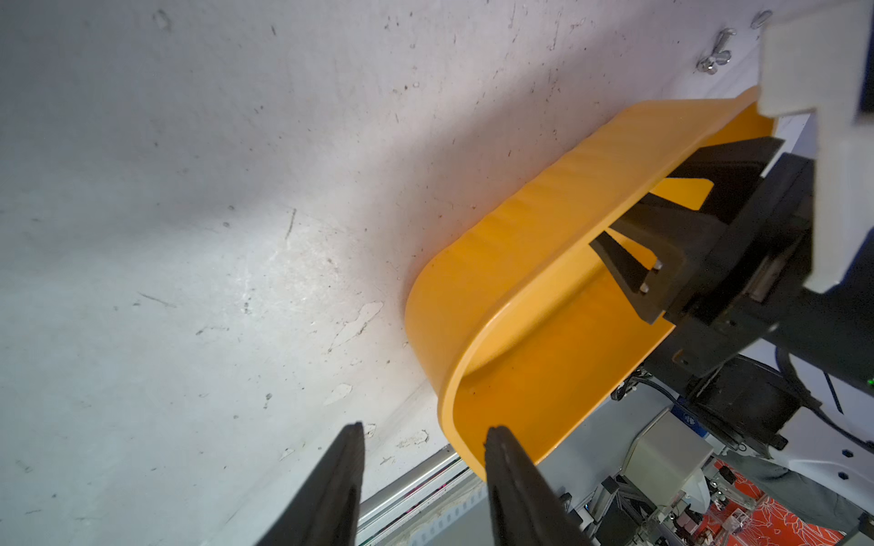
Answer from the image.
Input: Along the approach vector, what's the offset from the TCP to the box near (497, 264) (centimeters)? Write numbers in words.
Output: six centimetres
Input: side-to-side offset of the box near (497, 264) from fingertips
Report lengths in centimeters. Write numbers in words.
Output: right three centimetres
